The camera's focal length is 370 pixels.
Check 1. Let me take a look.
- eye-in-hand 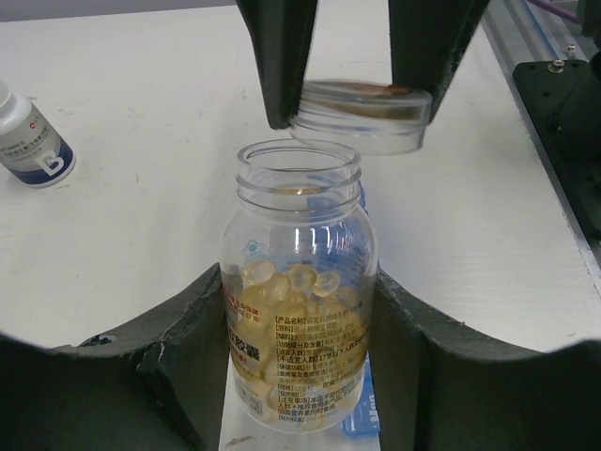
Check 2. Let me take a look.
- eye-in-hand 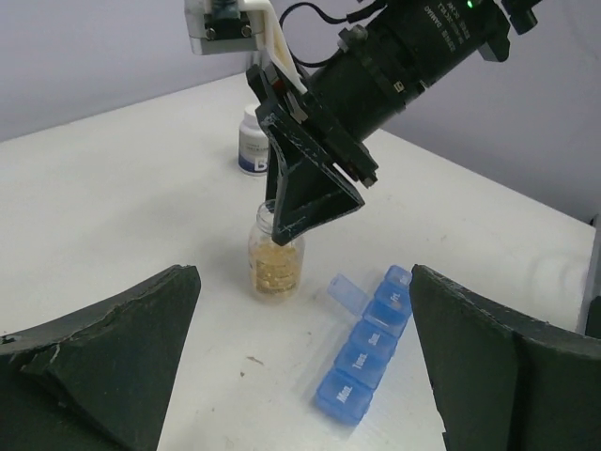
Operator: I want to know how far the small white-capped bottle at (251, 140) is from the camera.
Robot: 48.2 centimetres
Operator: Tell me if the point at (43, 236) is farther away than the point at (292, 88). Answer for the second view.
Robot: Yes
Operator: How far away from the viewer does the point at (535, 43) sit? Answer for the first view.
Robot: 38.7 centimetres
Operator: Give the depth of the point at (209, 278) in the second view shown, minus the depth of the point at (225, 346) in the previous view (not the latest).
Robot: 25.5 centimetres
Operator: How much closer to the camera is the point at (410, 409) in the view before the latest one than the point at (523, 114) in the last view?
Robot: 49.0 centimetres
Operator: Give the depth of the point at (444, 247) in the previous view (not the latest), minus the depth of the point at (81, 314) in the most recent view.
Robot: 17.7 centimetres
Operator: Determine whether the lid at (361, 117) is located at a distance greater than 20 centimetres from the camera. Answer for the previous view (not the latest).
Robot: No
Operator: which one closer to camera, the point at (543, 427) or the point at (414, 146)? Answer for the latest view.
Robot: The point at (543, 427)
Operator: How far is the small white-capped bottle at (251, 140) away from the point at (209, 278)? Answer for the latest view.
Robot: 19.8 centimetres
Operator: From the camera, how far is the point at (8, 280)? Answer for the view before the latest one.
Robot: 28.0 centimetres
